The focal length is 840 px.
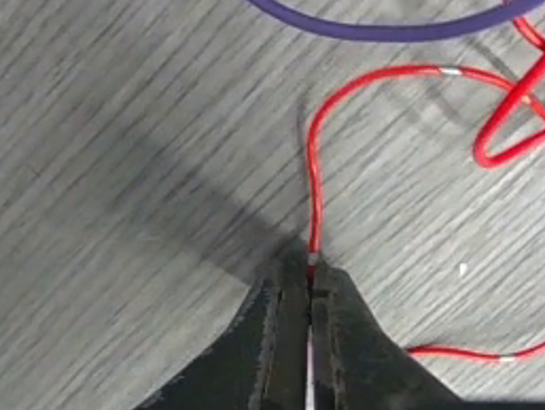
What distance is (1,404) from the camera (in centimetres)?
15.9

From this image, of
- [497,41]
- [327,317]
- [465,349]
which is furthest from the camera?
[465,349]

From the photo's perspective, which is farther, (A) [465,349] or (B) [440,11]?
(A) [465,349]

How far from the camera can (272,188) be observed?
0.14 meters

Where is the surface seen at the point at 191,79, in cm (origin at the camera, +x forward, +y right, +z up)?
(12.8, -1.2, 1.9)

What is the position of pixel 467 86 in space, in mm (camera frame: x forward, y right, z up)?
(136, 32, 20)

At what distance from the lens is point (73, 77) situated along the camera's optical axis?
126mm

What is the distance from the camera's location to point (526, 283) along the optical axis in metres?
0.16

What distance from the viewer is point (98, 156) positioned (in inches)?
5.26

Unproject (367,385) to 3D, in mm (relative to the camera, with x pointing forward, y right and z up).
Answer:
(88, 10, -19)

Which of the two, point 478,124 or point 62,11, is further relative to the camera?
point 478,124

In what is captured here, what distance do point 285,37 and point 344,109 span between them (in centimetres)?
1.6

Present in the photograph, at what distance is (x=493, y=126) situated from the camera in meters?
0.13

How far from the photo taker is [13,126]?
0.13 meters

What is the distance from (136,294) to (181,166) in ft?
0.09

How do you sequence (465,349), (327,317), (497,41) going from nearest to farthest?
1. (327,317)
2. (497,41)
3. (465,349)

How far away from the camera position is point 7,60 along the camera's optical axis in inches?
4.84

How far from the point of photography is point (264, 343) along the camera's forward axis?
10.2cm

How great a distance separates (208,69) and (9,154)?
0.03 metres

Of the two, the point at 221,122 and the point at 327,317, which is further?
the point at 221,122

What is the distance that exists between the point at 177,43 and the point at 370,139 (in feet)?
0.12

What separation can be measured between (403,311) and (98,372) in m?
0.06

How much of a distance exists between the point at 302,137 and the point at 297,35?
0.02 m
